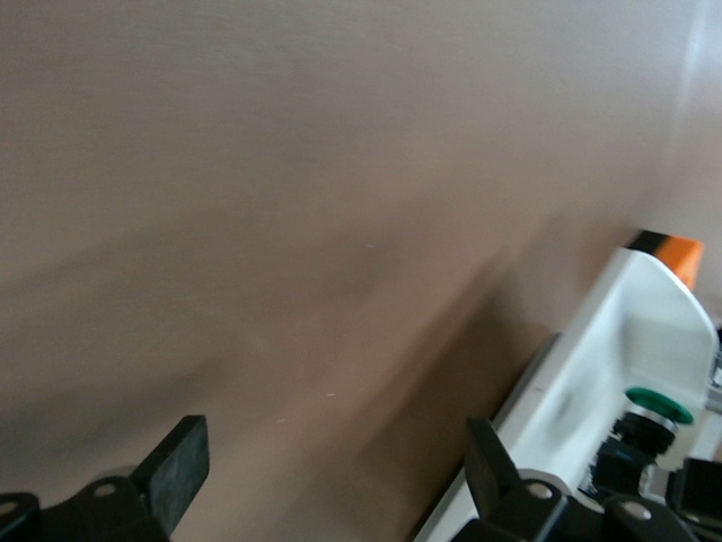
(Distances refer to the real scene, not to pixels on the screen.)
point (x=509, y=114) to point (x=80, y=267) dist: 26.8 cm
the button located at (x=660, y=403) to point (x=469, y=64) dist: 34.8 cm
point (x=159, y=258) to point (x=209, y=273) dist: 2.3 cm
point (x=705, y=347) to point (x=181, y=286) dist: 39.9 cm
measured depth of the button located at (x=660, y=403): 39.6 cm
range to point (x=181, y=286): 18.7 cm
